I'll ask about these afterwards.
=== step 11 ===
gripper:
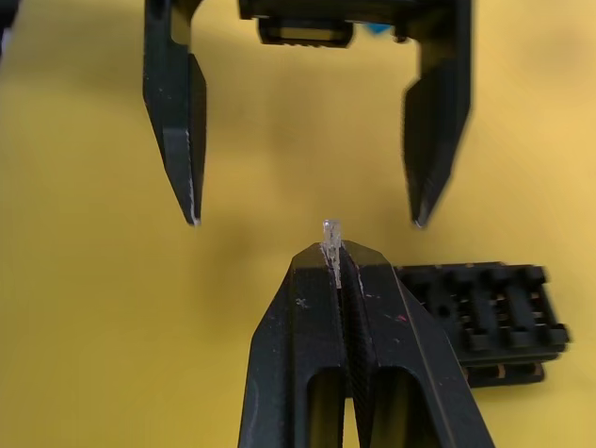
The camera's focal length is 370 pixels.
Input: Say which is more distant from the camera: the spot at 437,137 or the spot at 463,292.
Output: the spot at 463,292
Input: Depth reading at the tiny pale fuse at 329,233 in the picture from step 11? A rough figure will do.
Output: 10 centimetres
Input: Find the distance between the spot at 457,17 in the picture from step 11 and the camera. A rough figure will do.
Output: 12 centimetres
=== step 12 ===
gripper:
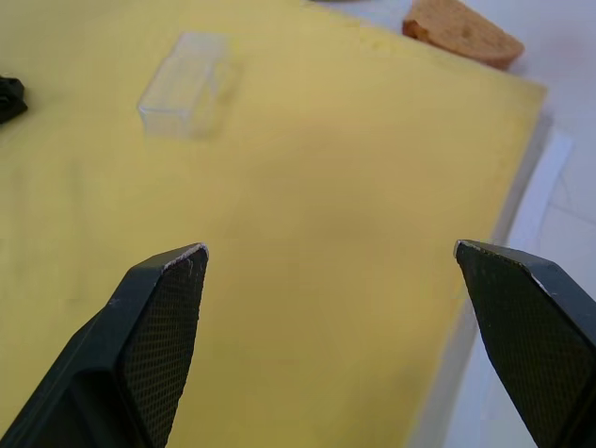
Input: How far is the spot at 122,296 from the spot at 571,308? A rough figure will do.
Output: 8 centimetres
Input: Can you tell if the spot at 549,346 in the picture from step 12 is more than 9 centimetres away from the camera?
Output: no
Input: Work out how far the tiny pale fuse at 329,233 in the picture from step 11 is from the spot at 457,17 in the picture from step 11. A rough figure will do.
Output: 8 centimetres
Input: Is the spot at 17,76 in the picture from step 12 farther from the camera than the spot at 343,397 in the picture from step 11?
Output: yes
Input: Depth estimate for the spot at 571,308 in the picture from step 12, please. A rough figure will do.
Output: 6 centimetres
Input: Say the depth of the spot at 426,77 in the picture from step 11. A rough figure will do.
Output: 13 centimetres
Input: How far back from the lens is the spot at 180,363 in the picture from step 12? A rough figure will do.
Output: 8 centimetres
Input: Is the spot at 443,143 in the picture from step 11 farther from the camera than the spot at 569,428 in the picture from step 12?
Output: yes
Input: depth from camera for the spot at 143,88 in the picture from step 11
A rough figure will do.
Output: 12 centimetres
